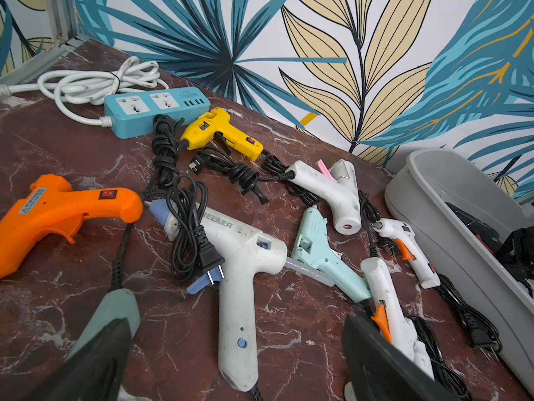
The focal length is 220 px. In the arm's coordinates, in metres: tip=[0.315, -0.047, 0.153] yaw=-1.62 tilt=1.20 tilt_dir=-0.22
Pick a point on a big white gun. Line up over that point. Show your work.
Big white gun: pixel (242, 263)
Going straight down, the gripper lands at: (170, 364)
Offset right in the image: about 0.054 m
Offset up in the image: about 0.083 m
Image right, in the arm's axes = (cos(yaw), sin(yaw)) = (cos(-1.62), sin(-1.62)) = (-0.049, -0.999)
Image up, in the arm's axes = (-sin(yaw), cos(yaw)) = (0.999, -0.049)
Move = offset right * image right + offset up * image up = 0.054 * (-0.049, -0.999) + 0.083 * (0.999, -0.049) = (0.080, -0.058) m
Goal = tip + move = (0.315, -0.047) + (0.080, -0.058) = (0.395, -0.105) m
Distance to move = sqrt(0.080^2 + (-0.058)^2) = 0.099 m
Lined up already (within 0.02 m)? 0.099 >= 0.02, so no
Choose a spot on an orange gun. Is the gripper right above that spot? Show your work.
Orange gun: pixel (55, 215)
Going straight down, the gripper lands at: (170, 364)
Offset right in the image: about -0.126 m
Offset up in the image: about 0.097 m
Image right, in the arm's axes = (cos(yaw), sin(yaw)) = (cos(-1.62), sin(-1.62)) = (-0.049, -0.999)
Image up, in the arm's axes = (-sin(yaw), cos(yaw)) = (0.999, -0.049)
Move = offset right * image right + offset up * image up = -0.126 * (-0.049, -0.999) + 0.097 * (0.999, -0.049) = (0.103, 0.121) m
Goal = tip + move = (0.315, -0.047) + (0.103, 0.121) = (0.418, 0.074) m
Distance to move = sqrt(0.103^2 + 0.121^2) = 0.159 m
Lined up (within 0.02 m)? 0.159 >= 0.02, so no
